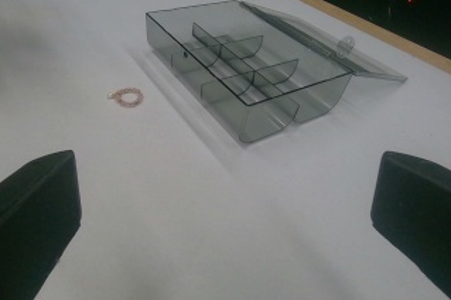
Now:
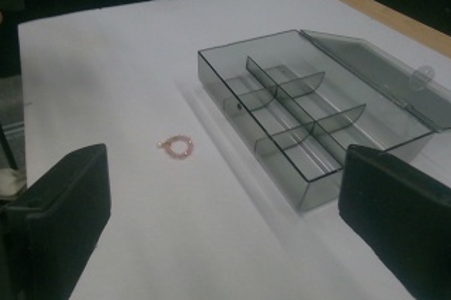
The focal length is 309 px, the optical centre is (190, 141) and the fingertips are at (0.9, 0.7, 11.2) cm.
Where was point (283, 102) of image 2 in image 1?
[226, 60]
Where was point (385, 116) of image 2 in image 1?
[314, 68]
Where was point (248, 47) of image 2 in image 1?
[193, 12]
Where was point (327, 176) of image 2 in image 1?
[264, 101]
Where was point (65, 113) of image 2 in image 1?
[12, 71]
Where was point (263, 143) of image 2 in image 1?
[210, 87]
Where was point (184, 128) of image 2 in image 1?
[134, 82]
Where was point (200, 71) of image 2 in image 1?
[148, 31]
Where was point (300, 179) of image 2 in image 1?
[240, 103]
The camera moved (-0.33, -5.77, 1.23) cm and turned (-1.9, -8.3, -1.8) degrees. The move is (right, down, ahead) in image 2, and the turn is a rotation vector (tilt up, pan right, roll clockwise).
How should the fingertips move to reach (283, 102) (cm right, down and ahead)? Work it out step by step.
In image 1: (226, 60)
Lens distortion: small
Without the rotation = (226, 60) rotated by (1.9, 8.3, 1.8) degrees = (276, 48)
Shift in y = 48 - 102 = -54 px
Pixels from centre = 48 - 141 = -93 px
Depth = (focal length × move down - pixels from centre × move ahead) / shift = (309 × (-5.77) - (-93) × 1.23) / (-54) = (-1782.93 - (-114.39)) / (-54) = -1668.54 / (-54) = 30.9 cm
Right of the camera = (x - centre x) × depth / focal length = (283 - 190) × 30.9 / 309 = 9.3 cm
Down from the camera = (y - centre y) × depth / focal length = (102 - 141) × 30.9 / 309 = -3.9 cm
Offset = (right, down, depth) - fingertips = (9.3, -3.9, 30.9) - (0.9, 0.7, 11.2) = (8.4, -4.6, 19.7) cm
Is that point where the fingertips would close? no
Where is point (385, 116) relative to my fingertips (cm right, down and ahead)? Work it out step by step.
In image 1: (314, 68)
Lens distortion: small
Without the rotation = (314, 68) rotated by (1.9, 8.3, 1.8) degrees = (374, 56)
Shift in y = 56 - 116 = -60 px
Pixels from centre = 56 - 141 = -85 px
Depth = (focal length × move down - pixels from centre × move ahead) / shift = (309 × (-5.77) - (-85) × 1.23) / (-60) = (-1782.93 - (-104.55)) / (-60) = -1678.38 / (-60) = 28.0 cm
Right of the camera = (x - centre x) × depth / focal length = (385 - 190) × 28.0 / 309 = 17.7 cm
Down from the camera = (y - centre y) × depth / focal length = (116 - 141) × 28.0 / 309 = -2.3 cm
Offset = (right, down, depth) - fingertips = (17.7, -2.3, 28.0) - (0.9, 0.7, 11.2) = (16.8, -3.0, 16.8) cm
Is that point where the fingertips would close? no
